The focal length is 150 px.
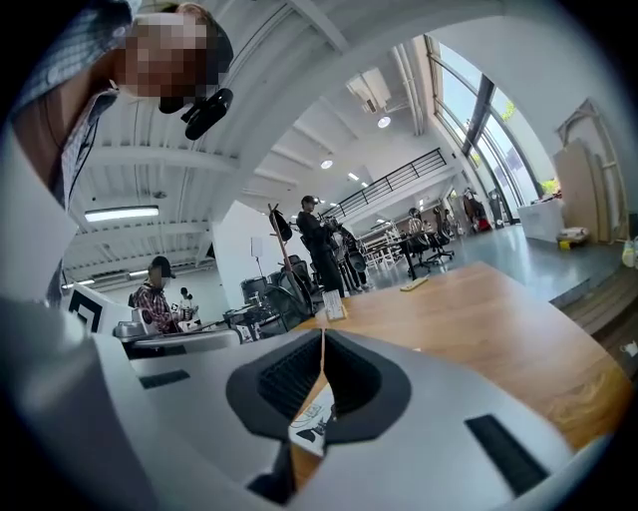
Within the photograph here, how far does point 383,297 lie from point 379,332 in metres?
0.38

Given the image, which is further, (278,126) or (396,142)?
(396,142)

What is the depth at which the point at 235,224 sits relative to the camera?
3.41 meters

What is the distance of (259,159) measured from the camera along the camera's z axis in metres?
1.70

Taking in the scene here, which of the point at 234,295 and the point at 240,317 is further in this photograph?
the point at 234,295

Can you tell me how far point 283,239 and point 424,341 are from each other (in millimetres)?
1239

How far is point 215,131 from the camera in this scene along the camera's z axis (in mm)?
1246

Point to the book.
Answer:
(313, 420)

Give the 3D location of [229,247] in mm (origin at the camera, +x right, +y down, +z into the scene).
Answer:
(-2107, -201, 3109)

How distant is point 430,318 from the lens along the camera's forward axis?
380 millimetres

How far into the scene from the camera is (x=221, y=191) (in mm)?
2179

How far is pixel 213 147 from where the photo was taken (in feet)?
4.73

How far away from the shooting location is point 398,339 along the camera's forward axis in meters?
0.36

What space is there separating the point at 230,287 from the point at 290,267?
7.982 feet

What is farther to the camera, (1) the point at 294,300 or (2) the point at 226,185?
(2) the point at 226,185

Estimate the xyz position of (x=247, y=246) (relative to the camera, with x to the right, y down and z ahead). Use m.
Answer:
(-1.869, -0.246, 3.539)

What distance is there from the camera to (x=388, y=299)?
71.5 centimetres

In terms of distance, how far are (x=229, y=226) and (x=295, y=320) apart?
10.423 ft
